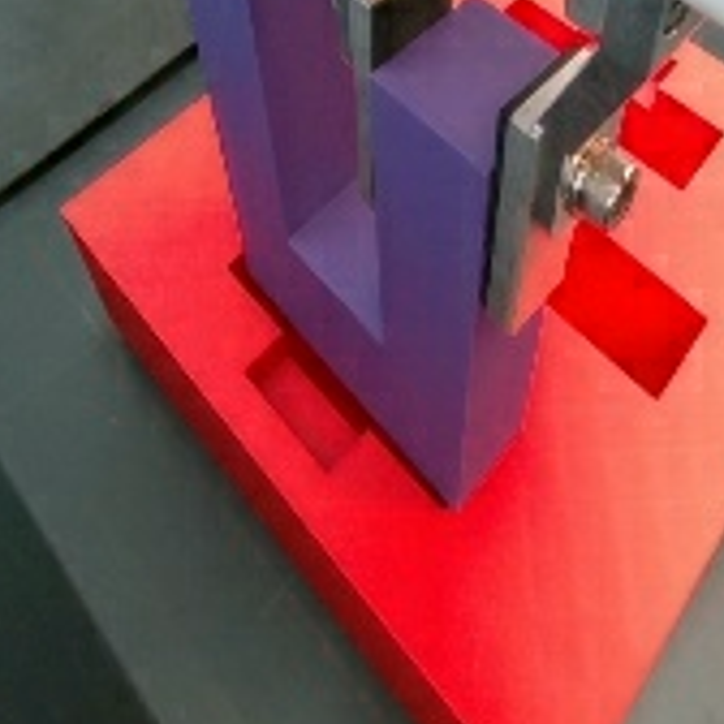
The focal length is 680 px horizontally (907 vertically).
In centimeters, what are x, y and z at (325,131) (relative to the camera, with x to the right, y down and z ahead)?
(-1.0, -5.0, 19.6)

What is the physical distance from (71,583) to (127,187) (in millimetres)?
112

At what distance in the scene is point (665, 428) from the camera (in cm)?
20.3

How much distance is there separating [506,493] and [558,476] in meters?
0.016

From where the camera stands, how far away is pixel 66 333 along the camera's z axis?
305mm

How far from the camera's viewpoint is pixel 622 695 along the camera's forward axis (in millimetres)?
170

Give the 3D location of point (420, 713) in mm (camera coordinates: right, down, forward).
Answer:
(18, 81, 205)

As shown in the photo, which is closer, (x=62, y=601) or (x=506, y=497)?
(x=506, y=497)

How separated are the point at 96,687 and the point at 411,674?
0.101m

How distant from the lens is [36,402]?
290mm

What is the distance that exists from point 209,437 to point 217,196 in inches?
2.68

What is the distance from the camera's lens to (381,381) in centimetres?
19.0

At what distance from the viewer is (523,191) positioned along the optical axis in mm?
114

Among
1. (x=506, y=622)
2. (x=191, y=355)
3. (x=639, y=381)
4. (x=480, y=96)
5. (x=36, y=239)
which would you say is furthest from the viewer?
(x=36, y=239)

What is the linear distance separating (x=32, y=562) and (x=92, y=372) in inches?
2.83

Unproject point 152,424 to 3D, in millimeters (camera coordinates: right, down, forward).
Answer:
(-84, 19, 281)

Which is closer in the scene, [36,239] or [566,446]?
[566,446]

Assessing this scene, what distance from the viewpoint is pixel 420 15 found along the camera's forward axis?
136mm

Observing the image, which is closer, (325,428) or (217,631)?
(217,631)

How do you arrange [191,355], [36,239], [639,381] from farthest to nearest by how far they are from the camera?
[36,239], [639,381], [191,355]

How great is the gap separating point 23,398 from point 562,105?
255 mm

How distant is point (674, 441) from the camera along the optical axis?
20.1 cm

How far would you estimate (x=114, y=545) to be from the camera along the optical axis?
25.9 centimetres
